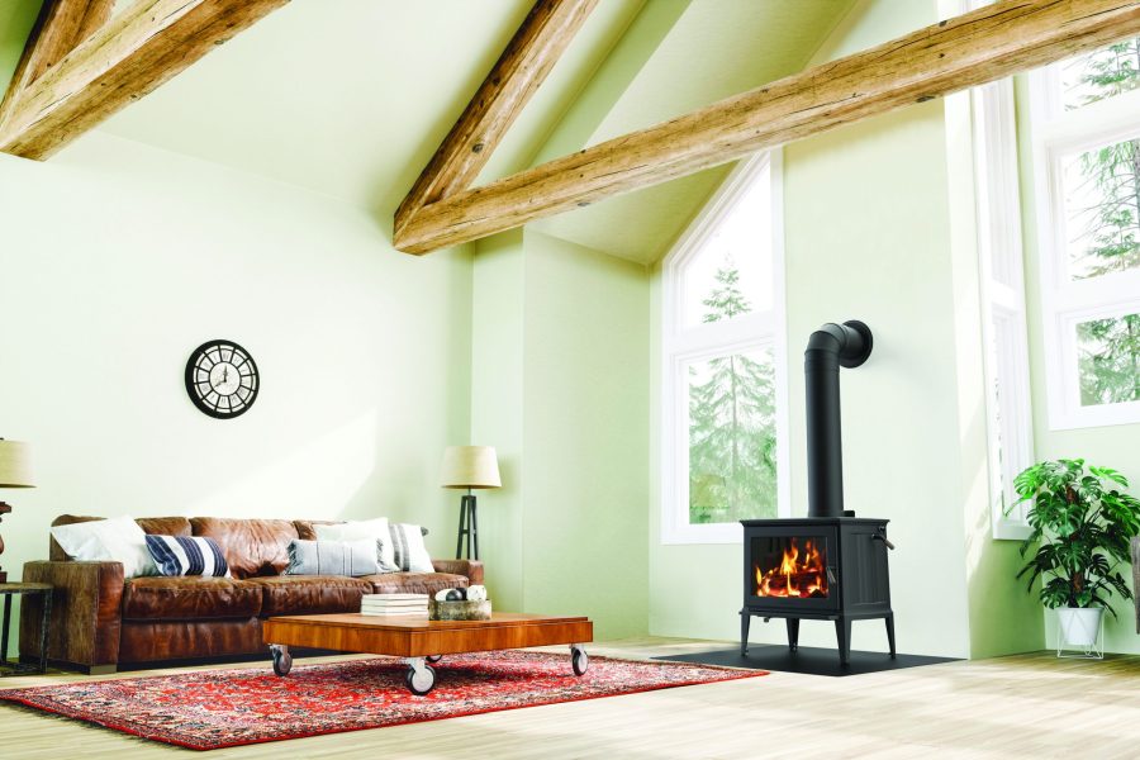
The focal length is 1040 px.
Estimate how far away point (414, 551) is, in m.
6.36
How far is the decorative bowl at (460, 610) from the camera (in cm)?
435.2
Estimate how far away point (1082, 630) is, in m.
5.75
